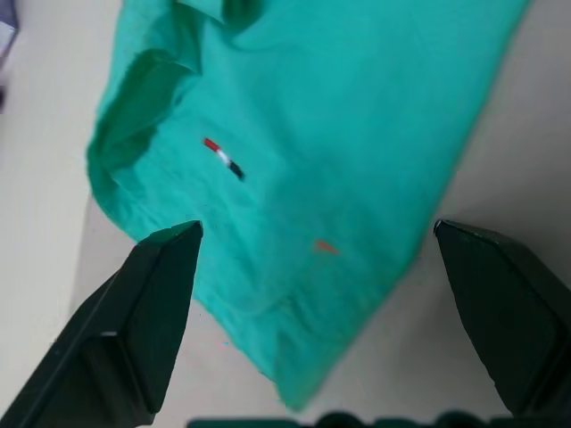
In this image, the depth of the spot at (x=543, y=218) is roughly 0.086 meters.
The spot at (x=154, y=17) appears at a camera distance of 0.162 meters.
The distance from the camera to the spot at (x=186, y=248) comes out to 0.092 meters.
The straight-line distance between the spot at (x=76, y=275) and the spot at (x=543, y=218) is 0.246 meters.
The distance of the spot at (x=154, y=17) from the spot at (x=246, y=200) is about 0.098 meters.
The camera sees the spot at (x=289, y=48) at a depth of 0.136 meters.
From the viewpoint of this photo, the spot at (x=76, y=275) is 0.225 meters away.
